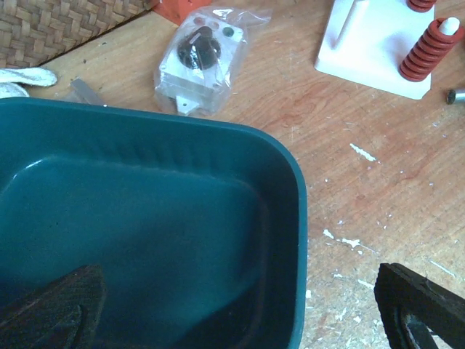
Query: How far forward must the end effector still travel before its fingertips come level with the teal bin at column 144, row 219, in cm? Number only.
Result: 11.9
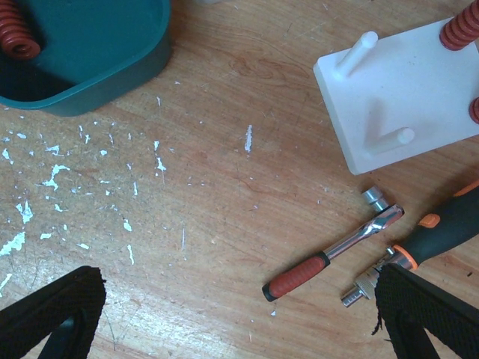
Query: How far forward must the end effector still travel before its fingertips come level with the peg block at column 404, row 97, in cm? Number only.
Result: 22.0
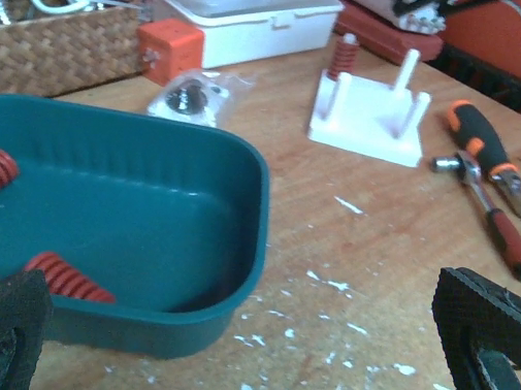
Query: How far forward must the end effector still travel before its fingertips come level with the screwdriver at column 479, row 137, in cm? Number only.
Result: 33.3
